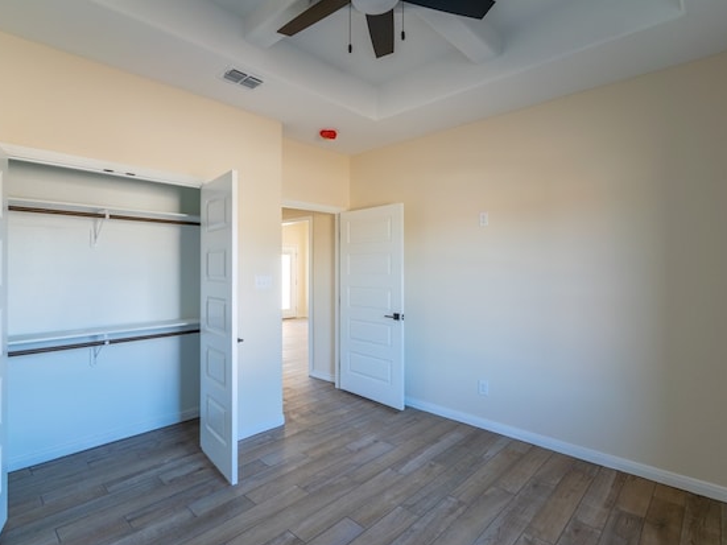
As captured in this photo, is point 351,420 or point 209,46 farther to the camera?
point 351,420

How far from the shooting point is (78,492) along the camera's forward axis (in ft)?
7.88

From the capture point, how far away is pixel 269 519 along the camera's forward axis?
7.21ft

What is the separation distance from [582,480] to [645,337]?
42.5 inches

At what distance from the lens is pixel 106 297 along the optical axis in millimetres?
2992

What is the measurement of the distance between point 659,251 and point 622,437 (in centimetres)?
135

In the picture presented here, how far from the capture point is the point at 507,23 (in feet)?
8.46

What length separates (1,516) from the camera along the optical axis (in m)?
2.03

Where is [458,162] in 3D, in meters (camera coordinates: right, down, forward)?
(0.90, -1.04, 3.63)

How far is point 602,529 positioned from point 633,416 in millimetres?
899

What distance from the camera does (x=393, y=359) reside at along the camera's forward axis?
390 centimetres

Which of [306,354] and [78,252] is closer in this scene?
[78,252]

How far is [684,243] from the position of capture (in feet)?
8.23

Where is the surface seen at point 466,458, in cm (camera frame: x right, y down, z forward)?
(79, 143, 294)

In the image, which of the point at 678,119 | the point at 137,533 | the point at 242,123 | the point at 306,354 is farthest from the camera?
the point at 306,354

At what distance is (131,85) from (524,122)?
10.0 ft

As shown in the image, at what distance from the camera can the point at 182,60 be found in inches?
98.9

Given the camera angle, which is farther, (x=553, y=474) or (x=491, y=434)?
(x=491, y=434)

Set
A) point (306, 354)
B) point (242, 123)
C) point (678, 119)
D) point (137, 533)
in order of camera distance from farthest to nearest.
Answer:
point (306, 354), point (242, 123), point (678, 119), point (137, 533)

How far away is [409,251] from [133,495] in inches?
119

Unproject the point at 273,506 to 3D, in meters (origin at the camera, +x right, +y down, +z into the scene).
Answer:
(-0.55, 1.42, 2.32)

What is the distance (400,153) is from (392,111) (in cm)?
75

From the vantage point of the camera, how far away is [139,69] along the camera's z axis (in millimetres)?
2636
